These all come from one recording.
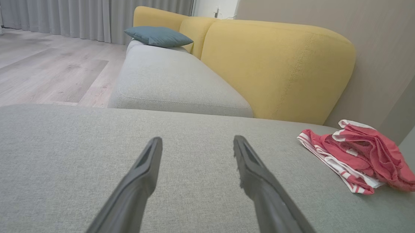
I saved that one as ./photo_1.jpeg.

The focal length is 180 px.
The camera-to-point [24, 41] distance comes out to 219.0 cm.
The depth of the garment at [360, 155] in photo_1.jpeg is 37.7 cm.
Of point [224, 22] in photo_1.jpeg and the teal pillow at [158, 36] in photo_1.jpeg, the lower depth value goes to point [224, 22] in photo_1.jpeg.
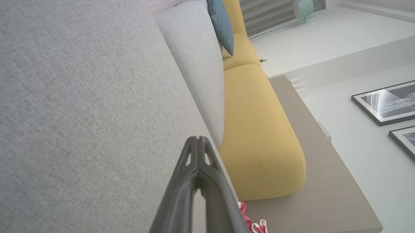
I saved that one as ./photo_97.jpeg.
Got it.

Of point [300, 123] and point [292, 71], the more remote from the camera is point [292, 71].
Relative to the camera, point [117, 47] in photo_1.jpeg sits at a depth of 298.8 cm.
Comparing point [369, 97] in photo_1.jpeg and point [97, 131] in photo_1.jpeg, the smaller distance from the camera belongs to point [97, 131] in photo_1.jpeg.
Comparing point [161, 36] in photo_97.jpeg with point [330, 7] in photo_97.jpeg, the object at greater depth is point [330, 7] in photo_97.jpeg.
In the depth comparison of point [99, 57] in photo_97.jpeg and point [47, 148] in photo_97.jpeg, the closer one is point [47, 148] in photo_97.jpeg.
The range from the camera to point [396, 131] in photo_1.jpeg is 72.2 cm.
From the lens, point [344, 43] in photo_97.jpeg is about 204.0 cm away.
